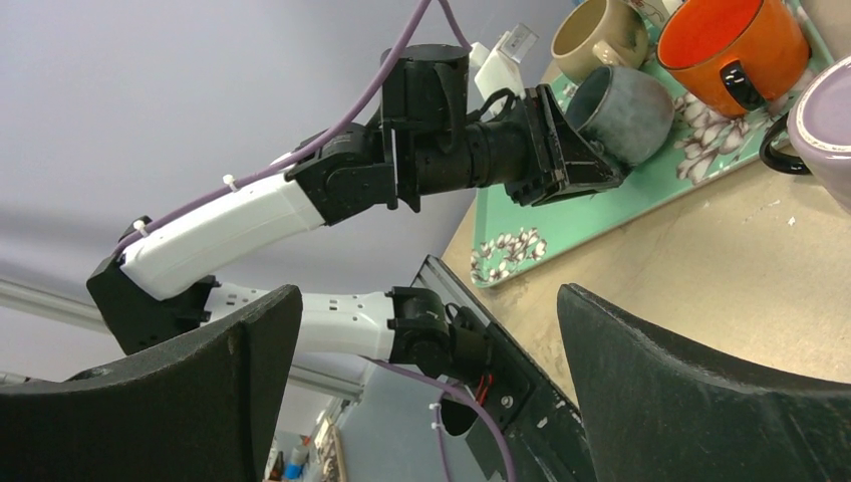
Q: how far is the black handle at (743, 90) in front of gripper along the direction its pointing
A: approx. 21.4 cm
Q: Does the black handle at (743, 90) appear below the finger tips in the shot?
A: no
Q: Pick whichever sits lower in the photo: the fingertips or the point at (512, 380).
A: the point at (512, 380)
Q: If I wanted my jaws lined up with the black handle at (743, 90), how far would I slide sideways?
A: right: 23.5 cm
